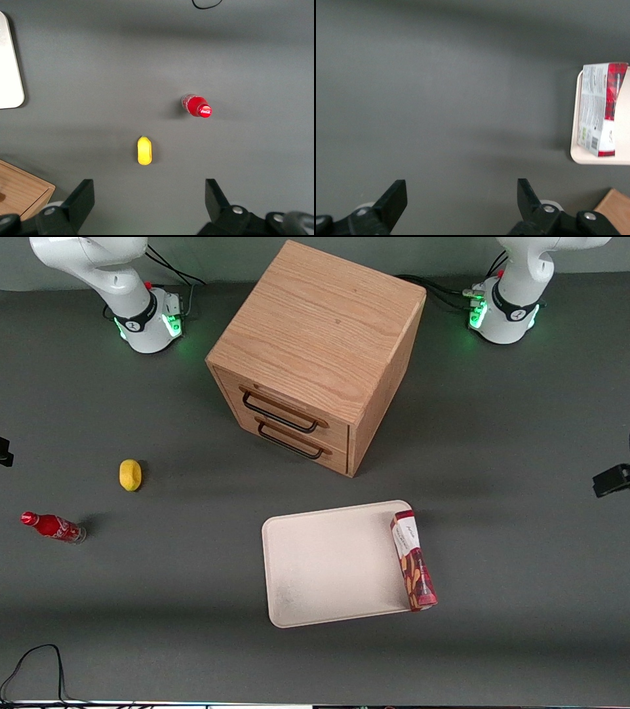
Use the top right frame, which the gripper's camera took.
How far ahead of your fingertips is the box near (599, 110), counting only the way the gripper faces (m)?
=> Approx. 0.281 m
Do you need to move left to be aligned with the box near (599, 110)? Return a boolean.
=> False
